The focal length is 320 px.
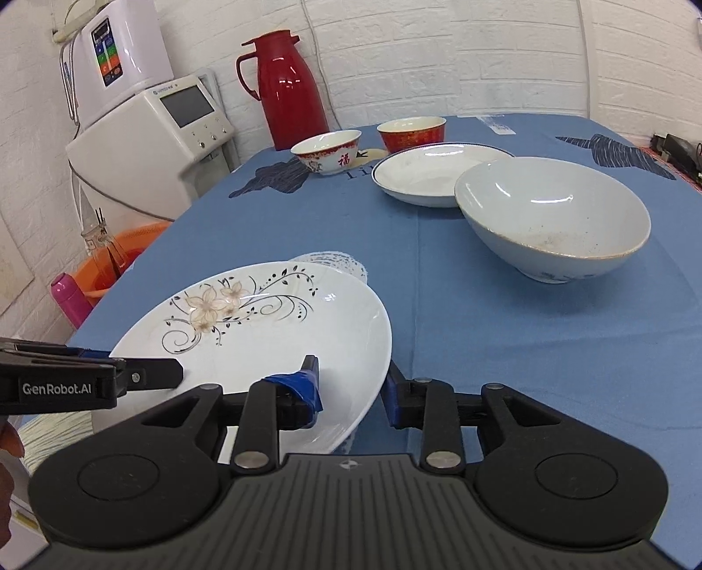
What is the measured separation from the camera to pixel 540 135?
49.0 cm

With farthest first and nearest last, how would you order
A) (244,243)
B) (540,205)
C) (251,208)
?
(251,208), (244,243), (540,205)

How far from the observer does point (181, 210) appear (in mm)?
718

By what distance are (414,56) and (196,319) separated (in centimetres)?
74.0

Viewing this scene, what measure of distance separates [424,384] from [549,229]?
0.222 metres

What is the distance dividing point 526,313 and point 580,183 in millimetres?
139

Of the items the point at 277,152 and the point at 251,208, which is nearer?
the point at 251,208

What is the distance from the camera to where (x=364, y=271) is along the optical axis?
27.6 cm

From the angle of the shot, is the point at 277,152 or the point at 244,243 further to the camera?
the point at 277,152

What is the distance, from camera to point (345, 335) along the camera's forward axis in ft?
0.523

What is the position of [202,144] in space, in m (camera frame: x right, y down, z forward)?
(-0.347, -0.328, 0.658)

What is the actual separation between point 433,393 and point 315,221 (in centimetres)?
31.1

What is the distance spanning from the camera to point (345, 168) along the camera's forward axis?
0.480 meters

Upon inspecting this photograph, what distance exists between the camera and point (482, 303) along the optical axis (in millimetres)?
217

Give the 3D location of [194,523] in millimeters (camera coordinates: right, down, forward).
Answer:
(-25, 39, 38)

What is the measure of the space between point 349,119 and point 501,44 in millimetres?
433

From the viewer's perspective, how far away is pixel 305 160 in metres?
0.461

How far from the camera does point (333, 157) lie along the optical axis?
0.449 m

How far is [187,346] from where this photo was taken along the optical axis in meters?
0.185

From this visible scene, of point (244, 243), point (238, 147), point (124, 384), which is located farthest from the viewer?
point (238, 147)

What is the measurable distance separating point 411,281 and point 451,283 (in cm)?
3.1

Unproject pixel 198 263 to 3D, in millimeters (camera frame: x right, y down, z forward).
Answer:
(-181, -26, 360)

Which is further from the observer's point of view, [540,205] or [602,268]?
[540,205]
